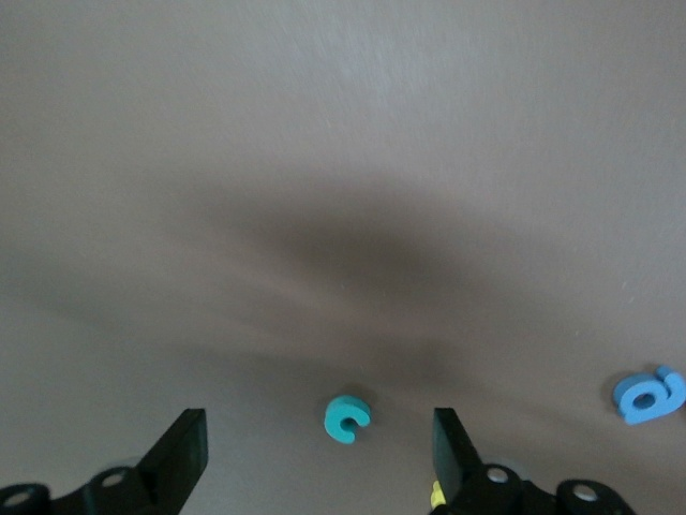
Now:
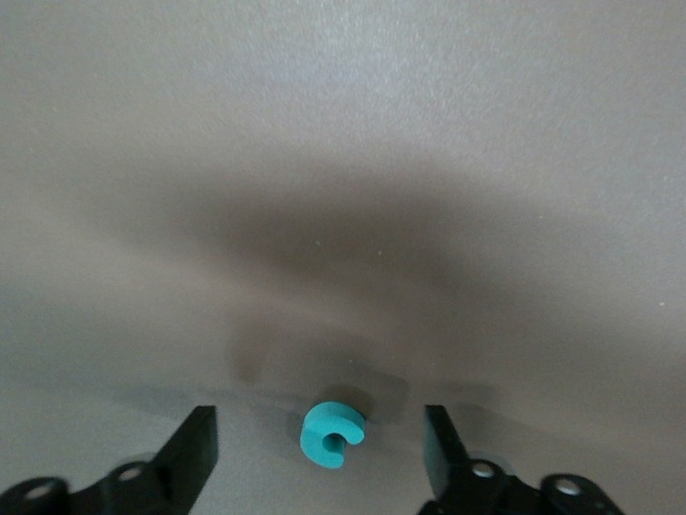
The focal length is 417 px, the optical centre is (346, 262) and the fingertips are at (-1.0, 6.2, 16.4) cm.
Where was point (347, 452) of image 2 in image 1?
[358, 431]
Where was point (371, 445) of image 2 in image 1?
[378, 425]
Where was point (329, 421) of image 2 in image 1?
[344, 409]
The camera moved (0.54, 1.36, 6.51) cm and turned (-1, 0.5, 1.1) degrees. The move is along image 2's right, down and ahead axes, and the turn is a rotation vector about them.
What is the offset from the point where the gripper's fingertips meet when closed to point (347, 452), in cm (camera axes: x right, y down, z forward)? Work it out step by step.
Same point in image 1: (358, 431)
Lens distortion: small
With the camera's turn undone = (358, 431) rotated by (1, -0.5, -1.1) degrees = (357, 422)
Parallax in y = 422 − 452 = -30 px
Pixels from centre = 422 − 262 = 160 px
Depth = (focal length × move down − pixels from centre × move ahead) / parallax = (417 × 1.36 − 160 × 6.51) / (-30) = (567.12 − 1041.6) / (-30) = -474.48 / (-30) = 15.8 cm
Right of the camera = (x − centre x) × depth / focal length = (347 − 346) × 15.8 / 417 = 0.0 cm
Down from the camera = (y − centre y) × depth / focal length = (452 − 262) × 15.8 / 417 = 7.2 cm
Offset = (right, down, depth) − fingertips = (0.0, 7.2, 15.8) − (-1.0, 6.2, 16.4) = (1.0, 1.0, -0.6) cm
Is that point where the fingertips would close? yes
